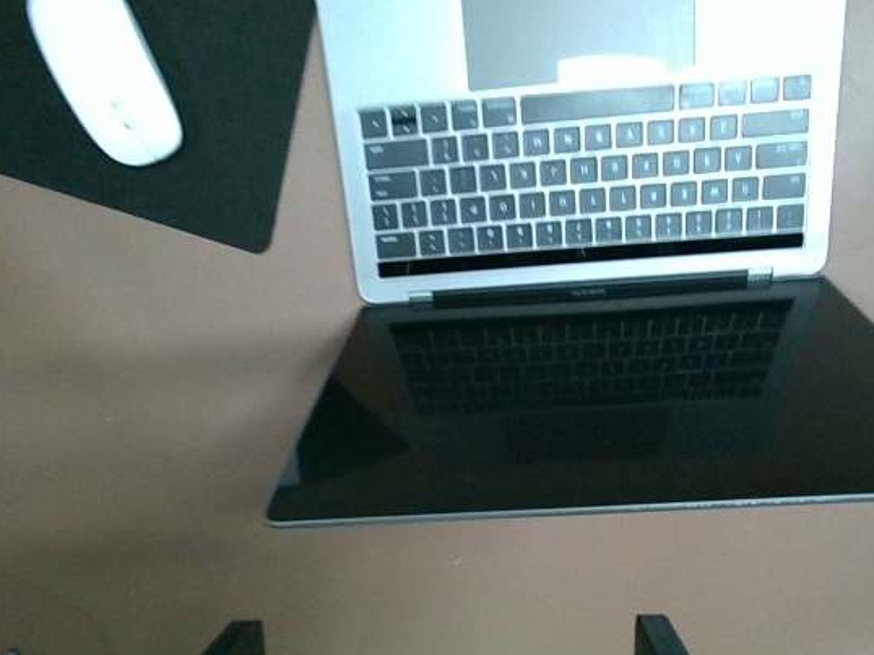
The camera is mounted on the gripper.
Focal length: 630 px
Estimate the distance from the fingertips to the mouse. ~405 mm.
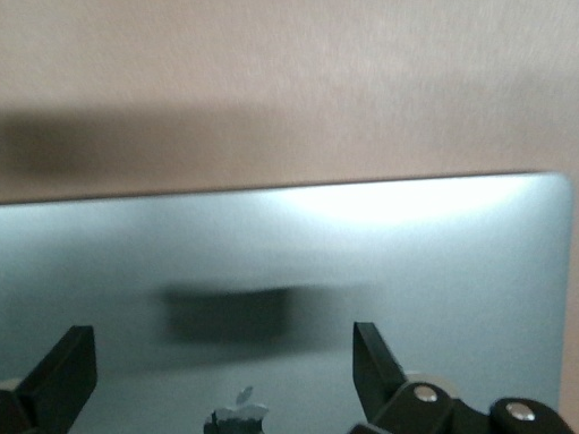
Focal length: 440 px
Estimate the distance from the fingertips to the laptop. ~26 mm.
